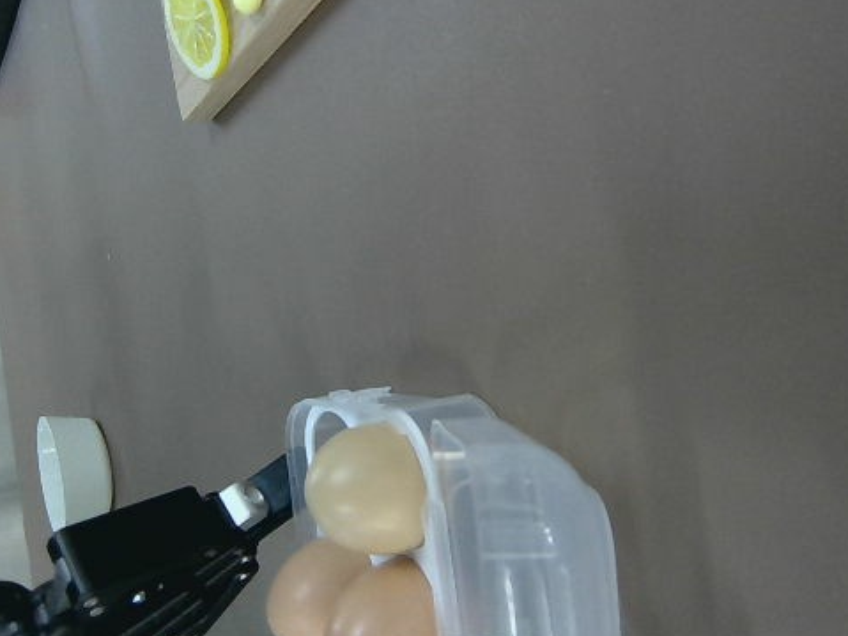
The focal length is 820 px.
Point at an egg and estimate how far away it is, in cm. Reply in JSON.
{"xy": [367, 491], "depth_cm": 23.4}
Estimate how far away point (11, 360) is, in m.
1.27
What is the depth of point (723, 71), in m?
0.20
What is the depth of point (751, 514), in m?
0.20
